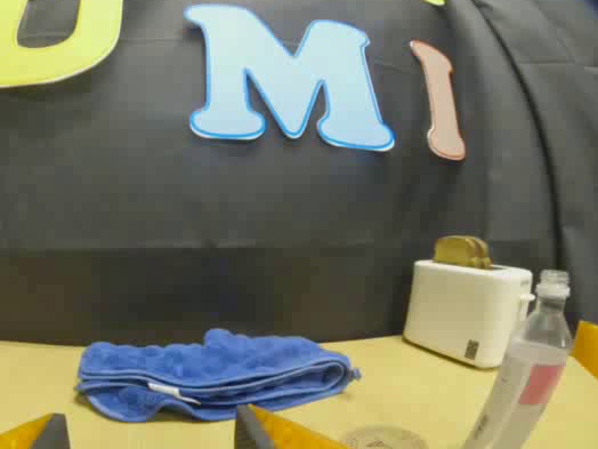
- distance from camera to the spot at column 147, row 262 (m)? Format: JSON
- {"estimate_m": 0.520}
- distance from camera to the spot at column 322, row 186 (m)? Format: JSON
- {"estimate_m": 0.637}
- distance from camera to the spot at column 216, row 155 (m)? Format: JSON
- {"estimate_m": 0.570}
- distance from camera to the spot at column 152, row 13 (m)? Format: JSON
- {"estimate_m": 0.548}
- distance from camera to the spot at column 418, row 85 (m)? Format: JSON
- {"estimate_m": 0.725}
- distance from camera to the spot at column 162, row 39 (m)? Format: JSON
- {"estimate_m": 0.552}
